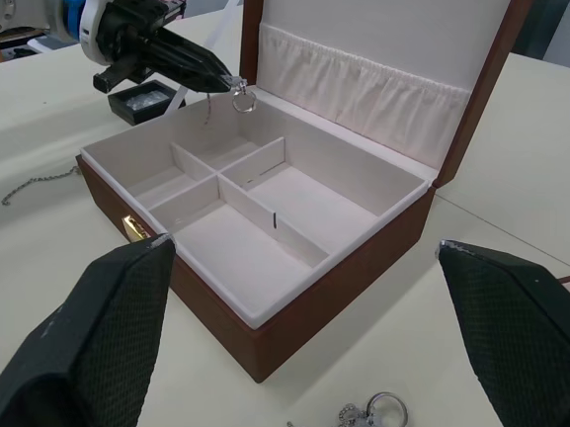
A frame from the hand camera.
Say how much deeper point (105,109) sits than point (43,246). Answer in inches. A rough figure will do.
About 7 inches
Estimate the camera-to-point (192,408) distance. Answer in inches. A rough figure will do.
About 8 inches
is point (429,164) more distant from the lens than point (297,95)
No
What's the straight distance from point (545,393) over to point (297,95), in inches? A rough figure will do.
About 13 inches
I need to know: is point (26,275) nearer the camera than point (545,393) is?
No
